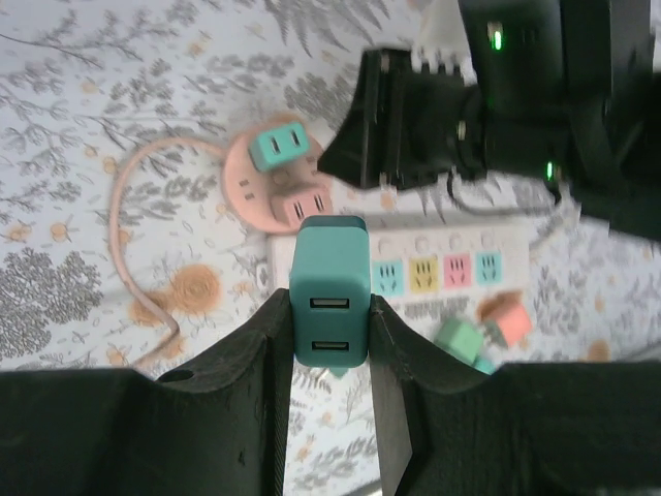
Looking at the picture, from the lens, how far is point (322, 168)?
356 mm

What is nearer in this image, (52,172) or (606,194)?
(606,194)

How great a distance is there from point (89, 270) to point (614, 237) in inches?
25.20

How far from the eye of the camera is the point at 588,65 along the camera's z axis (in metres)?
0.17

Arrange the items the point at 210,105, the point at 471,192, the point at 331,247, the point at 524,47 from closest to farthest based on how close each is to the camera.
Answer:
the point at 331,247
the point at 524,47
the point at 210,105
the point at 471,192

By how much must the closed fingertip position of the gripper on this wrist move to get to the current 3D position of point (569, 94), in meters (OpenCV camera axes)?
(0.113, -0.091, 0.038)

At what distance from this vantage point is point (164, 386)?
0.04 meters

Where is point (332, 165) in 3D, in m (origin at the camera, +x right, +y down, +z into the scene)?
(0.005, -0.071, 0.345)

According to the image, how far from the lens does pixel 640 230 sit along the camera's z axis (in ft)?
0.61

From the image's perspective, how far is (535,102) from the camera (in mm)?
195

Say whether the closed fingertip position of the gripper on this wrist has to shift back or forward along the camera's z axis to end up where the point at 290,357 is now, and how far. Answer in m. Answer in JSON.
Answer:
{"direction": "back", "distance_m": 0.021}

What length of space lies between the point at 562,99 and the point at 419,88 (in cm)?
10.3

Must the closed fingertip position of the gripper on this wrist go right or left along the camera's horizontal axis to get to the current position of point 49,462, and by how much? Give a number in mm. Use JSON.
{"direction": "left", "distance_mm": 22}

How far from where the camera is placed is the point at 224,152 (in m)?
0.38

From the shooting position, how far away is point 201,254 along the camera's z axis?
37.5 centimetres

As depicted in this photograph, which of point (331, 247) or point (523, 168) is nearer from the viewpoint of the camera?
point (331, 247)

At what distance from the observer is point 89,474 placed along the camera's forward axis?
0.101 ft

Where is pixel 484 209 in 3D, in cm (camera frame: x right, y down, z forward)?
(18.9, -4.7, 48.1)

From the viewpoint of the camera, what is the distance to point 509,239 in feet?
1.50

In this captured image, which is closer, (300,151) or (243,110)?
(300,151)

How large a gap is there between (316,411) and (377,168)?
25.8 cm

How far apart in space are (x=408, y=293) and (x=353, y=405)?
133 millimetres

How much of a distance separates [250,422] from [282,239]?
305mm

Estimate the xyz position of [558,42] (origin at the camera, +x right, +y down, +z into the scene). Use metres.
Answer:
(0.099, -0.088, 0.172)

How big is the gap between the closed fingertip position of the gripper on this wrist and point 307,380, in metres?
0.29

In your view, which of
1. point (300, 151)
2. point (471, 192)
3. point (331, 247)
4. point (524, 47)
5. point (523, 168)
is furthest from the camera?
point (471, 192)

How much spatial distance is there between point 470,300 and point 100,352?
15.30 inches
